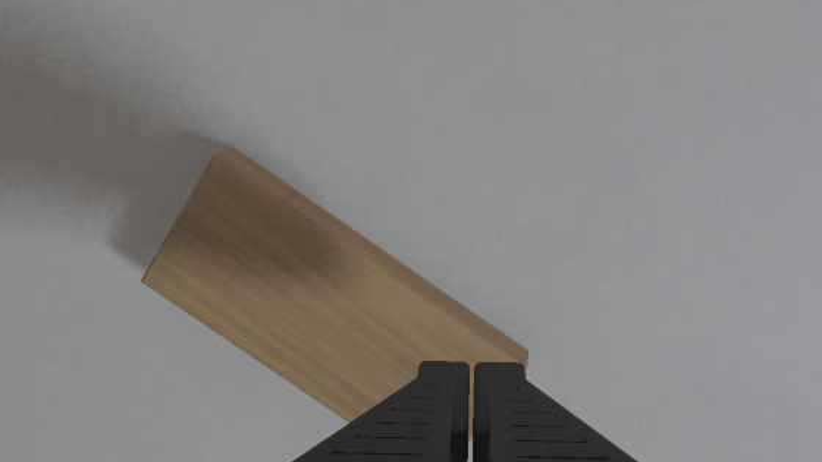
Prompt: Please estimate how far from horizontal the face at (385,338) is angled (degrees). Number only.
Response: 0

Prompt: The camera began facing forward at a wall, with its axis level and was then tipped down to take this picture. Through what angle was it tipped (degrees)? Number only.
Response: 72

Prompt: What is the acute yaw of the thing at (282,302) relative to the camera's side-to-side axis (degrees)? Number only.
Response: 33

